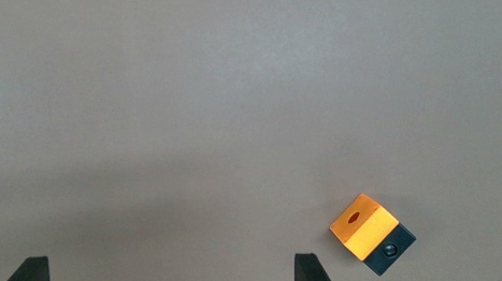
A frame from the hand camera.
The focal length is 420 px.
Input: distance from camera to the block?
Output: 53.8 centimeters
Input: Relative to the hand, does the block fall on the left or right?
Output: right
